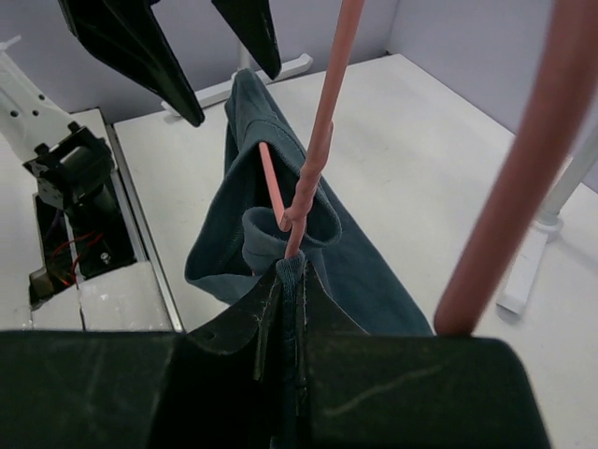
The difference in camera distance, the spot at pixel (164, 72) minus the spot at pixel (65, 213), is -30.9 cm.
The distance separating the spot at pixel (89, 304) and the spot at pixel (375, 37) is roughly 88.6 cm.
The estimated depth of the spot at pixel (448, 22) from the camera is 78.6 cm.
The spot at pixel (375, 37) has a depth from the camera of 94.9 cm.
